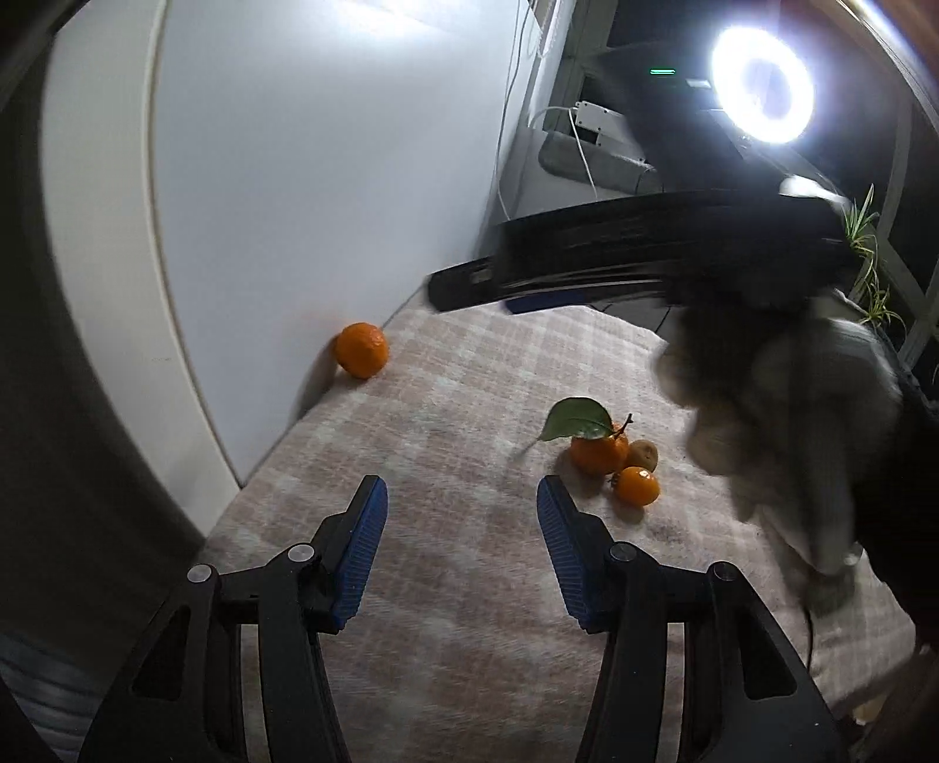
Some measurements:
Please tell me the depth of the checked cloth as seen from the camera. 15.0 cm
Please tell me the depth of the brown kiwi as seen from the camera. 21.4 cm
Please tell me the depth of the lone orange as seen from the camera. 23.4 cm
Please tell me the depth of the white curved panel as seen from the camera. 16.8 cm
